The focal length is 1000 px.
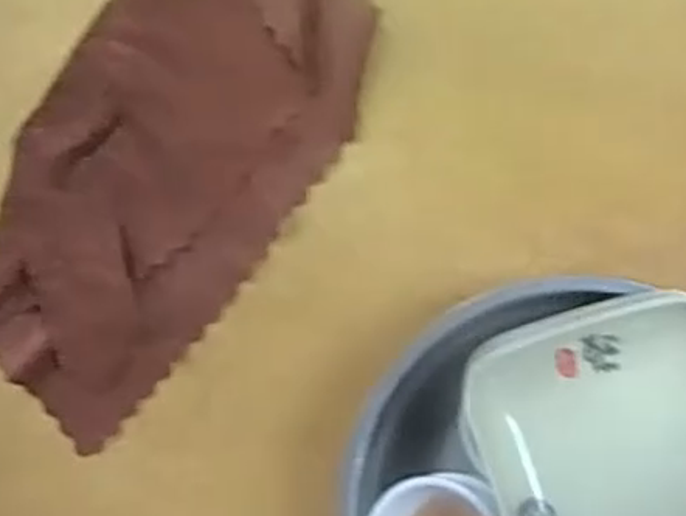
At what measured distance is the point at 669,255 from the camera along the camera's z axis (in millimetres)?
536

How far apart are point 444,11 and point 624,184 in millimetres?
136

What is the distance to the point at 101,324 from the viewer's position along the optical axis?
56.4 centimetres

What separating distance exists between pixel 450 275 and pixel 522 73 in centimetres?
11.7

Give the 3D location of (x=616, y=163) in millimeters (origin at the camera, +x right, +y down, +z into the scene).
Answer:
(150, -50, 548)

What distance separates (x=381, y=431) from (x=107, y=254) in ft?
0.614

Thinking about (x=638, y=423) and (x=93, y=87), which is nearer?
(x=638, y=423)

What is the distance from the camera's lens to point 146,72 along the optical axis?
566 millimetres

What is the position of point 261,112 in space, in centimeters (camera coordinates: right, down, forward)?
(-4.4, -7.8, 55.9)

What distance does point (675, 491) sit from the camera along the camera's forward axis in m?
0.449

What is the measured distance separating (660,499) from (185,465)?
26.3 centimetres

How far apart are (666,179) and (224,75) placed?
24.7cm

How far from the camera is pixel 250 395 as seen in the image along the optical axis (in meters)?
0.562

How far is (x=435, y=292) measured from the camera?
556mm

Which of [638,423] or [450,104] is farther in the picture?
[450,104]

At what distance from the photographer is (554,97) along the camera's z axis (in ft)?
1.822

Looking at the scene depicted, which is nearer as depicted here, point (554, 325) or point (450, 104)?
point (554, 325)

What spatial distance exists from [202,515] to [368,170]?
0.216m

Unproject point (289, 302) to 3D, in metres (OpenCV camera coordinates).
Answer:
(-0.030, 0.026, 0.564)

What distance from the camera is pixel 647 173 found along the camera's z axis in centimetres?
54.5

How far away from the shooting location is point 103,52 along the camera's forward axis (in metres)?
0.571
